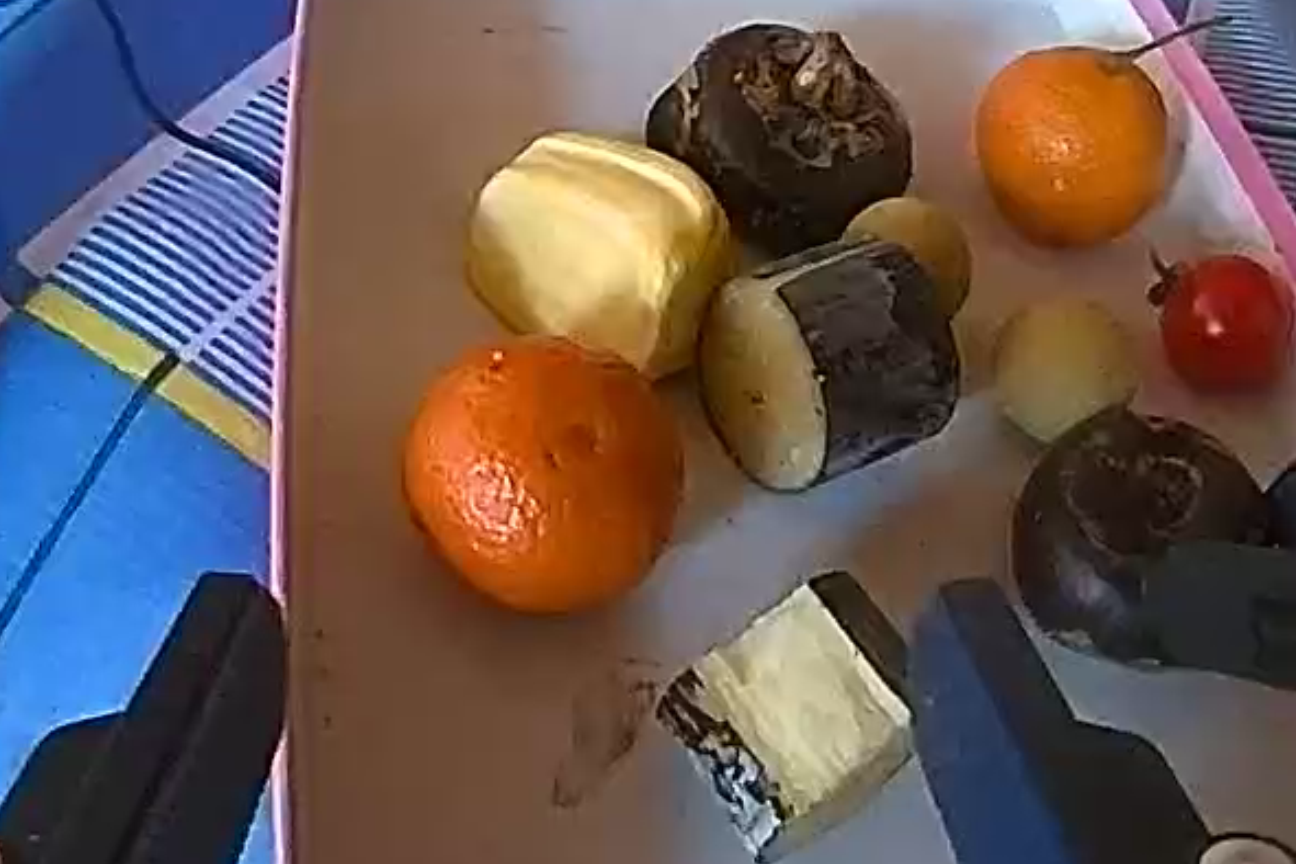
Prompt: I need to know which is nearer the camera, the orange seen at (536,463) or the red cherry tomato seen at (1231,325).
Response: orange

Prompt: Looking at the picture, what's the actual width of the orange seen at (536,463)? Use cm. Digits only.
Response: 3.8

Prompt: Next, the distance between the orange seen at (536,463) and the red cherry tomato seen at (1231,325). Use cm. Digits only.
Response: 14.1

